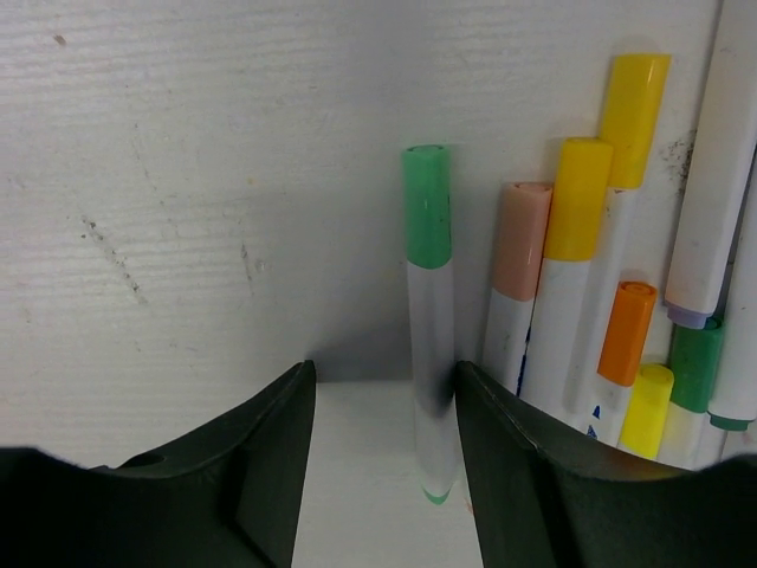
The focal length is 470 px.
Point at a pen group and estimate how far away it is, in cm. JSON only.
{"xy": [565, 324], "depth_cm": 13.3}
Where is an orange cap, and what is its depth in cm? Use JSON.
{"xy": [634, 298], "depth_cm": 13.1}
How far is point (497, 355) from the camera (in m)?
0.142
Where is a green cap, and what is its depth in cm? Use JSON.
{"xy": [424, 162], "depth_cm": 11.5}
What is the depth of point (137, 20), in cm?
10.7
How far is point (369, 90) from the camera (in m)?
0.115
